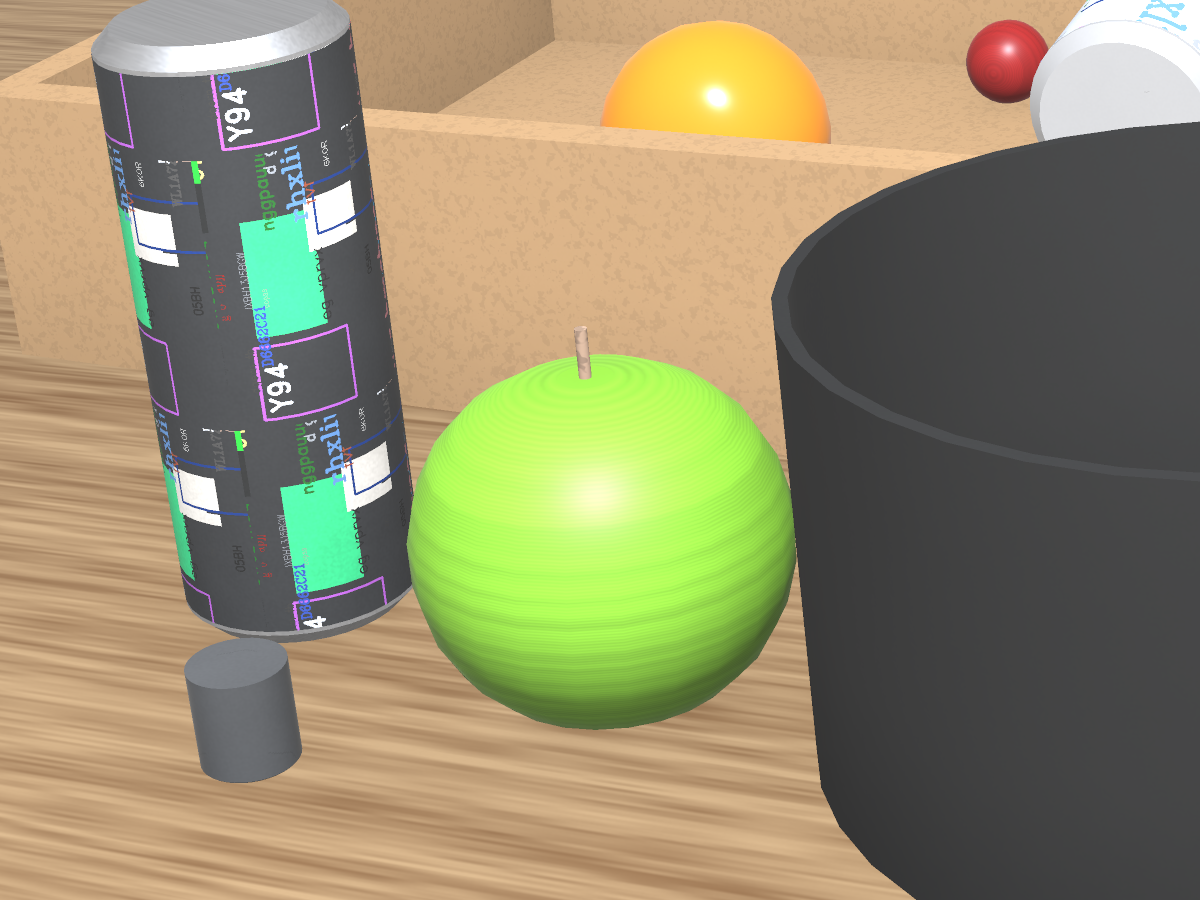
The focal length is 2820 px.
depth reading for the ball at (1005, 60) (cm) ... 87.2
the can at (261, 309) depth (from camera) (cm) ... 57.3
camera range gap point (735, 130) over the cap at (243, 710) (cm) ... 20.1
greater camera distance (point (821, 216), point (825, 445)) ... point (821, 216)
